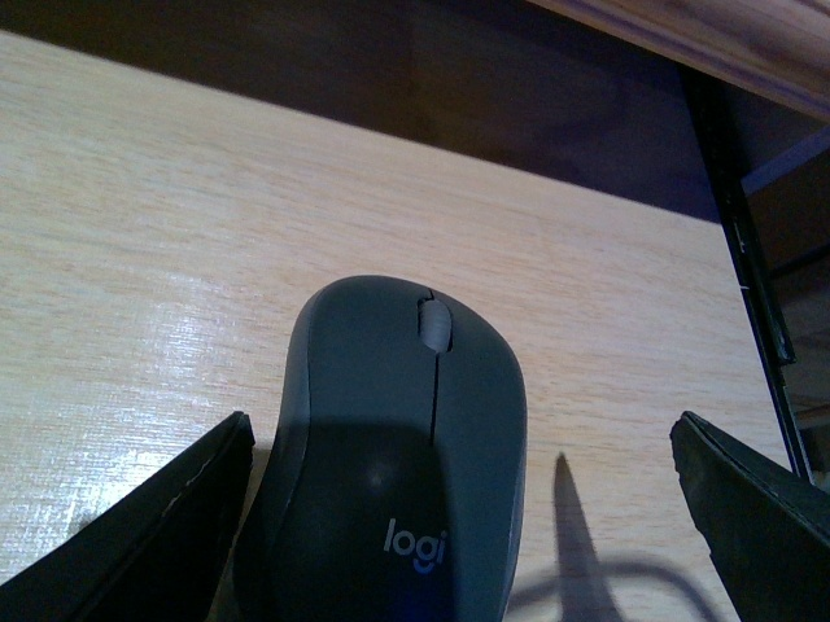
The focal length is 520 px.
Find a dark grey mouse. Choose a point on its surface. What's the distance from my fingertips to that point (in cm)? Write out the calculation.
Where the fingertips would meet: at (455, 432), depth ~ 10.0 cm
Dark grey mouse: at (391, 442), depth ~ 9.2 cm
Ahead = object depth - fingertip depth = 9.2 - 10.0 = -0.8 cm
Right of the fingertips ~ -1.2 cm
Down from the fingertips ~ 0.0 cm
Total distance = sqrt(ahead**2 + right**2 + down**2) = sqrt((-0.8)**2 + (-1.2)**2 + 0.0**2) = 1.4 cm
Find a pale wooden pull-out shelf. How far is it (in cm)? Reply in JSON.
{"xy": [170, 220], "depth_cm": 13.7}
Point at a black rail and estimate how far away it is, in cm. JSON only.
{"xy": [746, 248], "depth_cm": 21.6}
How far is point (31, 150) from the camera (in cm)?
13.2
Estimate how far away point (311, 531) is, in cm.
8.3
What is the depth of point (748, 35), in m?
0.136
